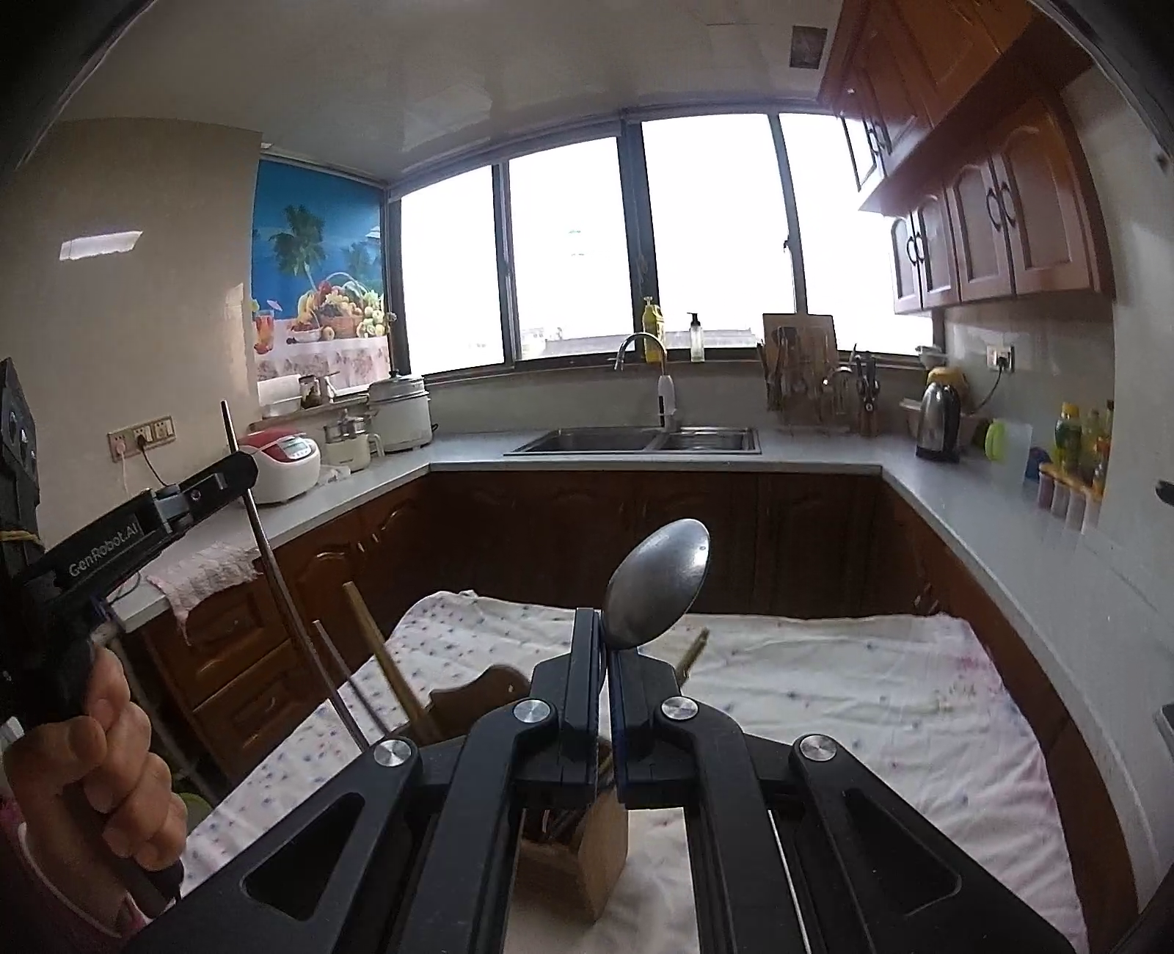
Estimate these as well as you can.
**If this photo were flipped horizontally, which side of the dull grey metal spoon located at (654, 588) would the wooden stick located at (425, 730) appear on, right or left?**
Right

**If the wooden stick located at (425, 730) tows the dull grey metal spoon located at (654, 588) behind it, which way is the pair heading in the image, right or left?**
Left

**Suppose a leash fixed at the camera lets a toy go as far as the dull grey metal spoon located at (654, 588) at most. Could the toy get to the wooden stick located at (425, 730)?**
No

